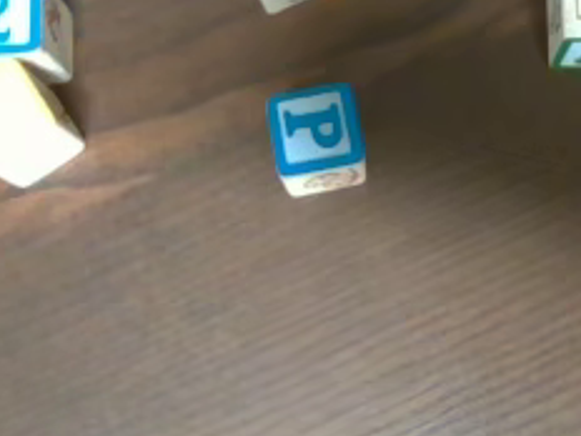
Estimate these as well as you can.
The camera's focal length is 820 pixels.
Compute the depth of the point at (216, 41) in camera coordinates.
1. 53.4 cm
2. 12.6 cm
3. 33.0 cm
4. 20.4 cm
3. 33.0 cm
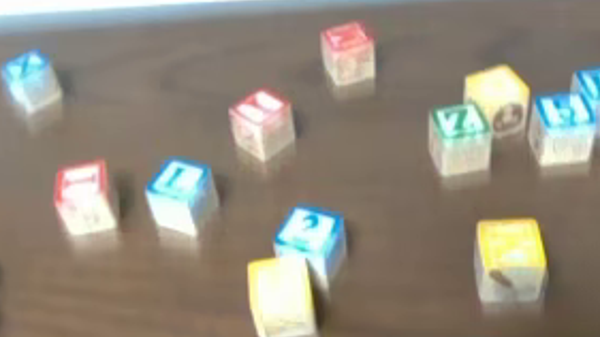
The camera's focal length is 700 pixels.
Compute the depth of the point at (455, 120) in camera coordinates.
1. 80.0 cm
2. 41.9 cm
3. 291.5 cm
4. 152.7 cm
2. 41.9 cm
